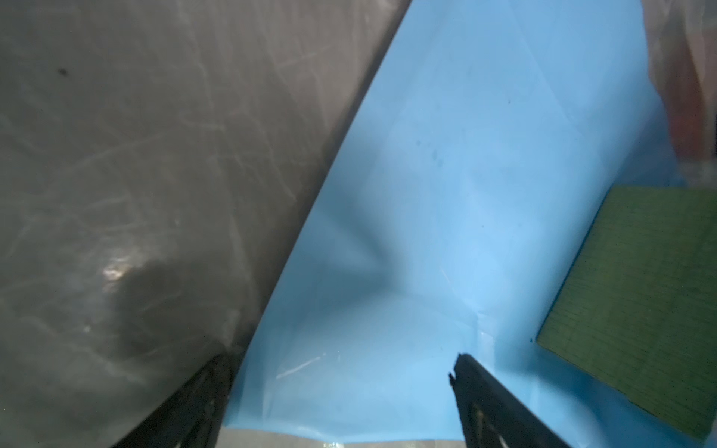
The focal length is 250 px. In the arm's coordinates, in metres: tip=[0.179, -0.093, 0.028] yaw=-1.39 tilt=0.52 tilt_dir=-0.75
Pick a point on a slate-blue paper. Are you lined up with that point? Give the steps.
Slate-blue paper: at (511, 112)
Spot straight below the gripper: (325, 341)
Error right in the image ≈ 0.099 m
Error up in the image ≈ 0.098 m
Image right, in the arm's axes = (cos(yaw), sin(yaw)) = (cos(-1.39), sin(-1.39)) = (0.180, -0.984)
Image up, in the arm's axes = (-sin(yaw), cos(yaw)) = (0.984, 0.180)
Move = error right · image right + error up · image up = 0.099 · (0.180, -0.984) + 0.098 · (0.984, 0.180) = (0.114, -0.080) m
Goal = tip + move = (0.179, -0.093) + (0.114, -0.080) = (0.293, -0.173) m
Length of the move = √(0.114² + (-0.080)²) = 0.139 m
Lined up (within 0.02 m)? 0.139 ≥ 0.02, so no
